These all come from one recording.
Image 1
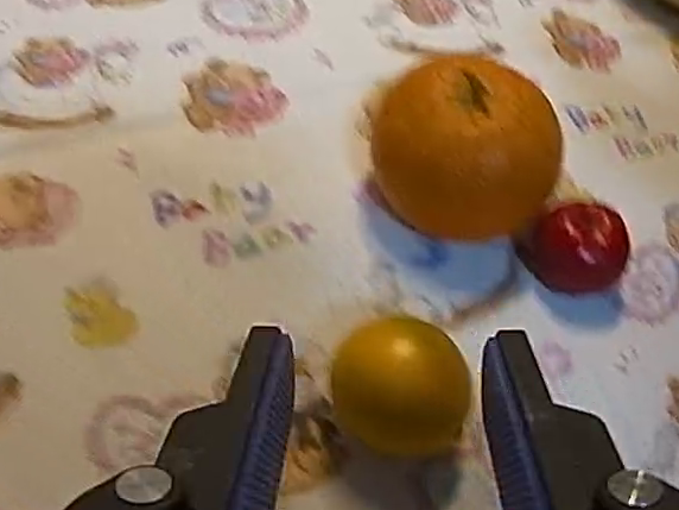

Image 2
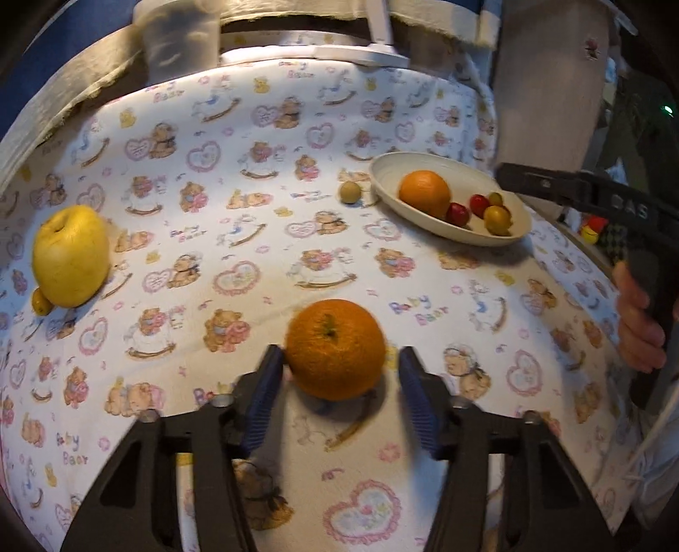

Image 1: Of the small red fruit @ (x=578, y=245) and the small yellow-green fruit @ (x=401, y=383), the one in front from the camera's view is the small yellow-green fruit.
